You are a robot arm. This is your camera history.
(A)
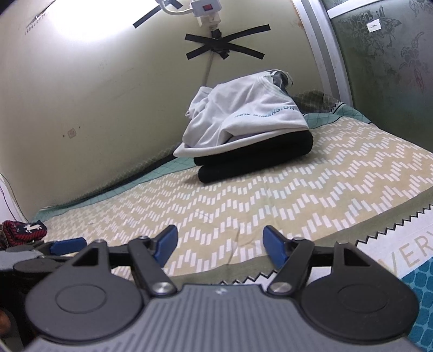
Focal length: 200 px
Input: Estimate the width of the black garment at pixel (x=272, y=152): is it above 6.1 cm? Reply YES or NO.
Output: NO
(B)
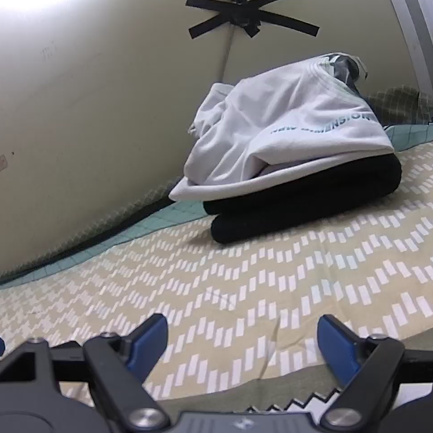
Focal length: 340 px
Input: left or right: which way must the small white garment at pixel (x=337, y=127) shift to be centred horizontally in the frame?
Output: left
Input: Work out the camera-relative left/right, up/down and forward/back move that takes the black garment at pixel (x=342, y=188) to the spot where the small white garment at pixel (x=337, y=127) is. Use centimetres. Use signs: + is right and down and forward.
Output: -0.1, -5.5, +0.1
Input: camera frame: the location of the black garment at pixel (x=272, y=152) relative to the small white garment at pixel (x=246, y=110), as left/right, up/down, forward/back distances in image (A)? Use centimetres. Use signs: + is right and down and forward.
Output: +3.2, +7.3, -3.3
